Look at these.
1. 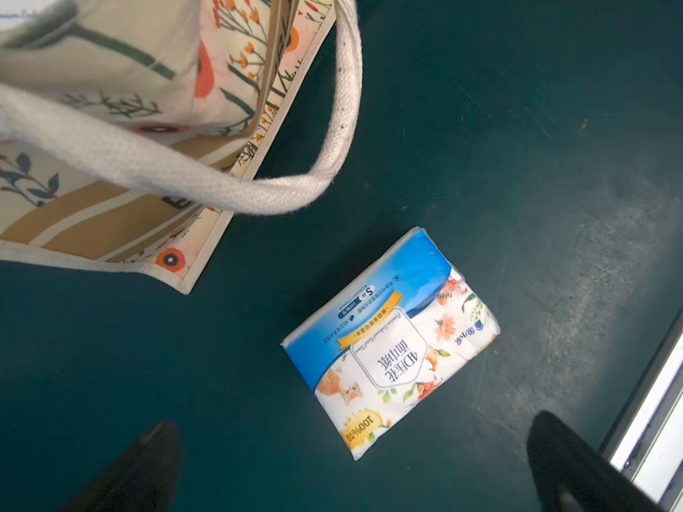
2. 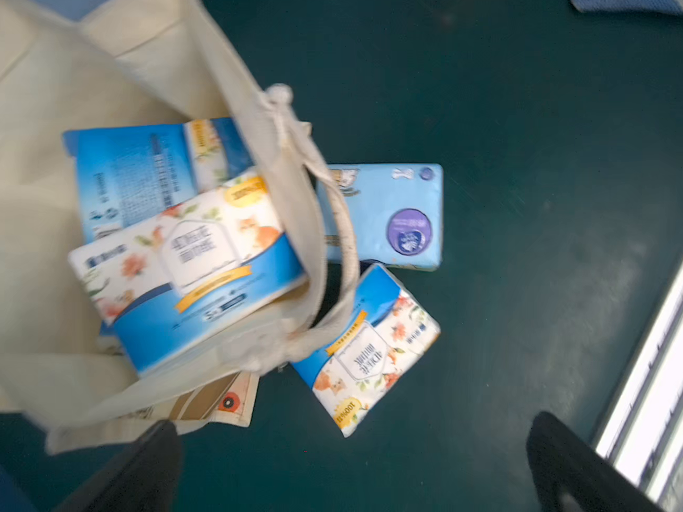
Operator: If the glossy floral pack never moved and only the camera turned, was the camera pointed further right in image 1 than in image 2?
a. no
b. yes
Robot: a.
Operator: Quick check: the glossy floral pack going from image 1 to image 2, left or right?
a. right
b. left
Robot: b.
